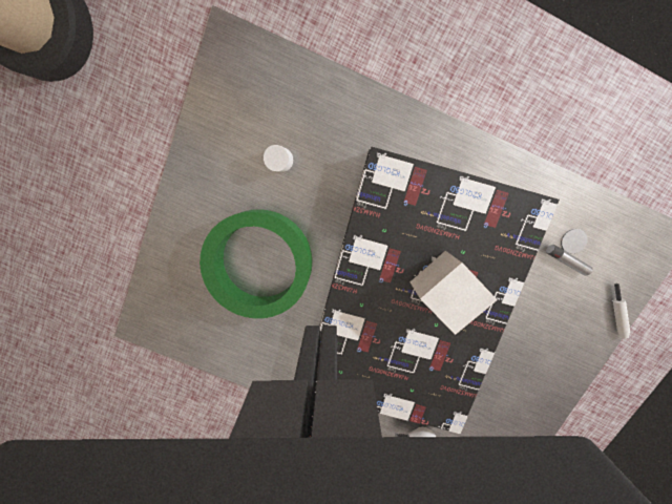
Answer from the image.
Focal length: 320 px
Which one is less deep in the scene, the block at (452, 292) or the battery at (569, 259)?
block
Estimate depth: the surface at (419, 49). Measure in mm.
278
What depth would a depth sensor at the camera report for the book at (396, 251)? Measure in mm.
288
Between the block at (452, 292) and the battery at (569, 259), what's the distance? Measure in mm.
140
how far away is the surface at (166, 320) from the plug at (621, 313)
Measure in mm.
456
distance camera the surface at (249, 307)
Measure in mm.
308
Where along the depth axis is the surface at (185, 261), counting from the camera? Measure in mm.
325
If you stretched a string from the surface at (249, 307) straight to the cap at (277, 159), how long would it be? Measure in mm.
139
